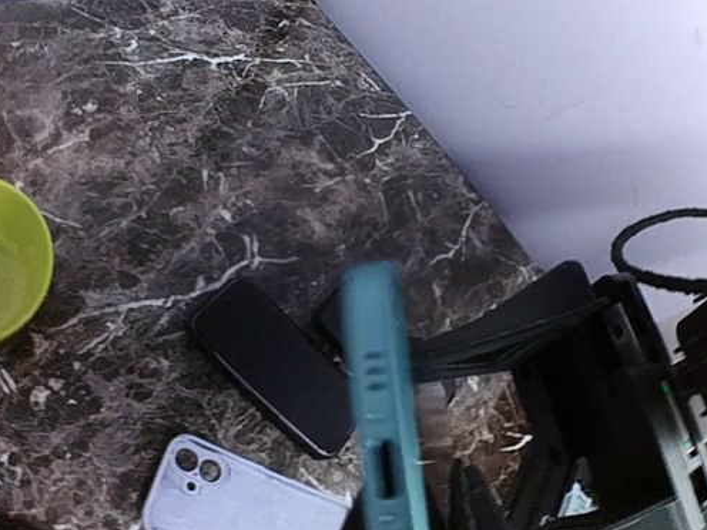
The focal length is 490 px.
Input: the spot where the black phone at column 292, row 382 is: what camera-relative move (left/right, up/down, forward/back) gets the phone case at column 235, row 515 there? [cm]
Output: 2.8 cm right; 7.5 cm up; 7.6 cm forward
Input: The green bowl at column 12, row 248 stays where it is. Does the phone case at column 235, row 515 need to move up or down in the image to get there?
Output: up
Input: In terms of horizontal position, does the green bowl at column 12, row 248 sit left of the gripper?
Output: yes
